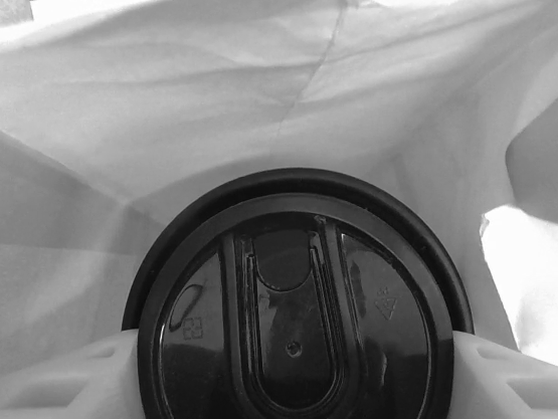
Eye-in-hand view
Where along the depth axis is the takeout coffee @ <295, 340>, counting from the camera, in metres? 0.086 metres
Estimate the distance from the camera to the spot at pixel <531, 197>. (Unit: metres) 0.074 metres
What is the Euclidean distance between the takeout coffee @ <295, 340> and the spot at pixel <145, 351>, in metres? 0.033 metres
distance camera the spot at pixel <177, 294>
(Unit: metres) 0.087 metres
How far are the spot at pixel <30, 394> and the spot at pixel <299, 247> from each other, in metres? 0.058 metres
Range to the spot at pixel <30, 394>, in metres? 0.071 metres
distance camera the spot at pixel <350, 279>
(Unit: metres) 0.087 metres
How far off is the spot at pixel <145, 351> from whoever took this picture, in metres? 0.087 metres
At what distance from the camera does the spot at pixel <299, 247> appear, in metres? 0.090 metres
